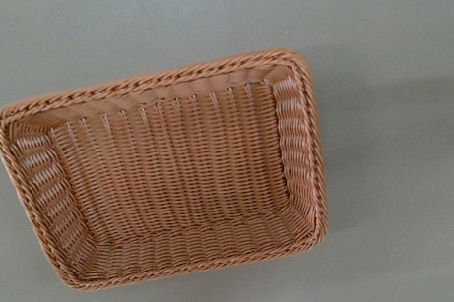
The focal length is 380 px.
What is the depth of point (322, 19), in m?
0.42
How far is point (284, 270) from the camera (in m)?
0.55
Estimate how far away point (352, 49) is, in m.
0.44
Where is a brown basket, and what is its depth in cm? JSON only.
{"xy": [185, 169], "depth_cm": 48.6}
